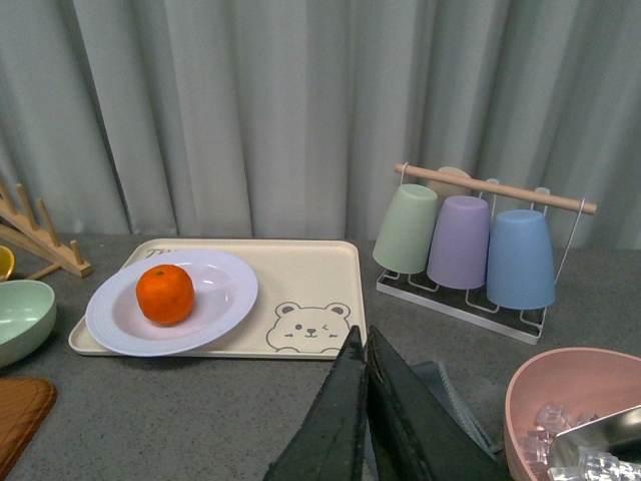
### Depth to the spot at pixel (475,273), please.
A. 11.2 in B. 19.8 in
B

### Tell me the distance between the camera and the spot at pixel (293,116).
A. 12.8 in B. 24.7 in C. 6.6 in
B

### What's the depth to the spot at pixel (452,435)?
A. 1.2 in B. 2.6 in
B

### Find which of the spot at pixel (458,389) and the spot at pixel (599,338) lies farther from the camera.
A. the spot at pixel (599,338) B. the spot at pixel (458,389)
A

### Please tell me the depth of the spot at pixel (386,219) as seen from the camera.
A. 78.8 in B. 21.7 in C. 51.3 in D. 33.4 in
B

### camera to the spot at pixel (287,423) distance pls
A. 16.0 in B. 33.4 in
A

